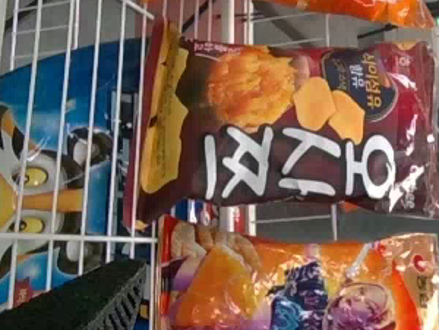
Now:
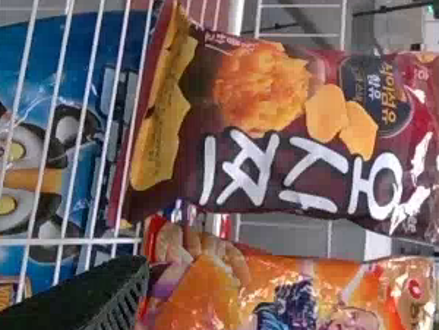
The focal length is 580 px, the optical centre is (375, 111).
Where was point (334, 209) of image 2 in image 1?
[332, 191]
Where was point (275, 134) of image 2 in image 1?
[269, 127]
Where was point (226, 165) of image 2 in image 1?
[226, 160]
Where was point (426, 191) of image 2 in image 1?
[420, 168]
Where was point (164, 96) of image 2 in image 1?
[164, 105]
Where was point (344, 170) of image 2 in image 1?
[337, 155]
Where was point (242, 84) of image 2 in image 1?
[232, 85]
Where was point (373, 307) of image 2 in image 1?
[379, 280]
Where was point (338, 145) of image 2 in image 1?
[329, 132]
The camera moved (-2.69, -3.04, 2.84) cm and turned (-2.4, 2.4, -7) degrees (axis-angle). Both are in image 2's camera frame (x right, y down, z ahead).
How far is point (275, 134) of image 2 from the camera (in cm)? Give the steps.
Match in image 1: (269, 127)
Lens distortion: small
Corrected for the turn = (269, 127) rotated by (2.4, -2.4, 7) degrees = (244, 88)
Disparity in y = 88 - 134 = -46 px
Pixels from centre = 88 - 111 = -23 px
Depth = (focal length * move down - pixels from centre * move ahead) / disparity = (580 * (-3.04) - (-23) * 2.84) / (-46) = (-1763.2 - (-65.32)) / (-46) = -1697.88 / (-46) = 36.9 cm
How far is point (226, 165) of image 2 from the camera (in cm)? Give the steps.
Match in image 1: (226, 160)
Lens distortion: small
Corrected for the turn = (226, 160) rotated by (2.4, -2.4, 7) degrees = (197, 116)
Disparity in y = 116 - 165 = -49 px
Pixels from centre = 116 - 111 = 5 px
Depth = (focal length * move down - pixels from centre * move ahead) / disparity = (580 * (-3.04) - 5 * 2.84) / (-49) = (-1763.2 - 14.2) / (-49) = -1777.4 / (-49) = 36.3 cm
